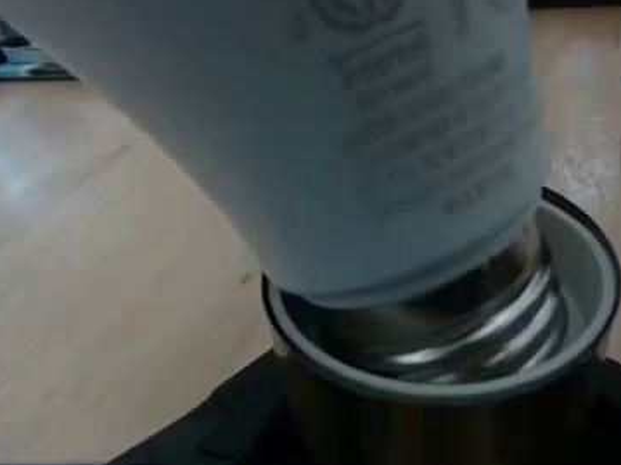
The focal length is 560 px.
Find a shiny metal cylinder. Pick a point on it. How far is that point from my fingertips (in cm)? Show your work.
Where the fingertips would meet: at (425, 351), depth ≈ 11.0 cm
Shiny metal cylinder: at (441, 455), depth ≈ 6.2 cm
Ahead = object depth - fingertip depth = 6.2 - 11.0 = -4.8 cm
Right of the fingertips ≈ -0.3 cm
Down from the fingertips ≈ 0.3 cm
Straight-line distance = √(ahead² + right² + down²) = √((-4.8)² + (-0.3)² + 0.3²) = 4.8 cm
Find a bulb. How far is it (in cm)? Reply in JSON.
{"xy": [313, 59], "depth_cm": 4.6}
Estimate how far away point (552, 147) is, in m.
0.244
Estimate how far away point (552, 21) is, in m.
0.398
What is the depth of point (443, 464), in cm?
6.3
